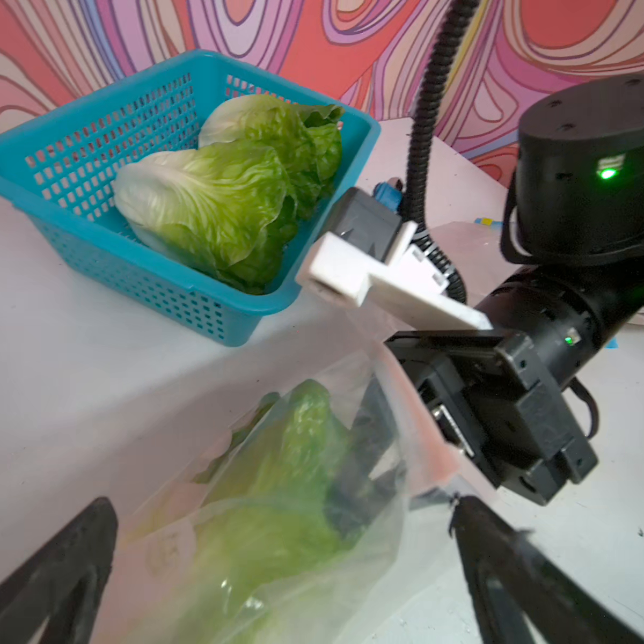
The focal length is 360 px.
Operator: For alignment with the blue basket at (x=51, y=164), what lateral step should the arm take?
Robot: Left by 8 in
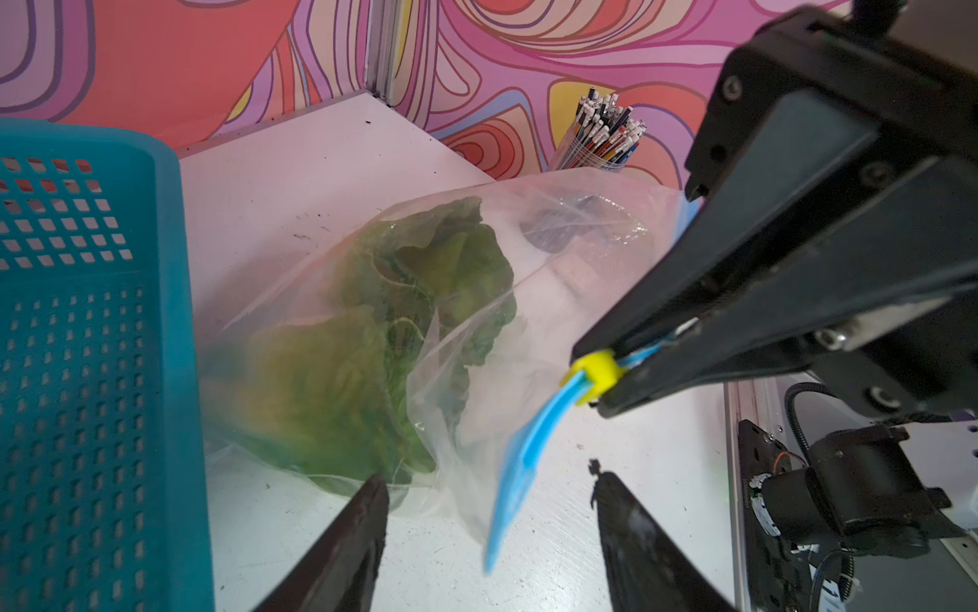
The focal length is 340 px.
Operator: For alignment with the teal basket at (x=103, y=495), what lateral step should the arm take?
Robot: Left by 9 in
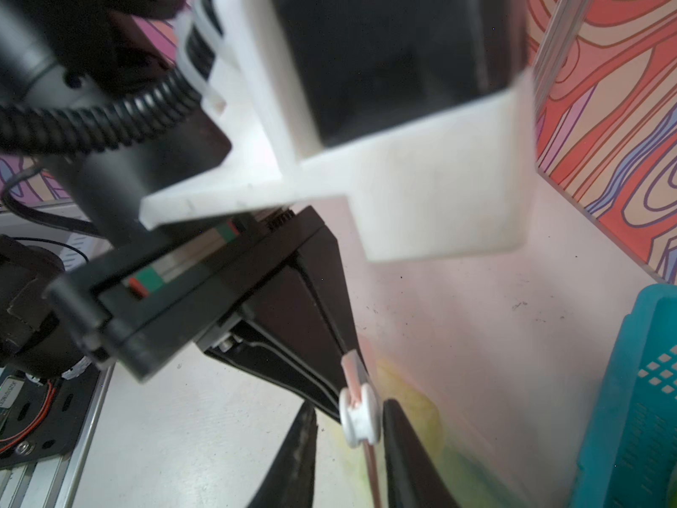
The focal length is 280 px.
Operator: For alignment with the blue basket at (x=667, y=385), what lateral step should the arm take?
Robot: Right by 13 in
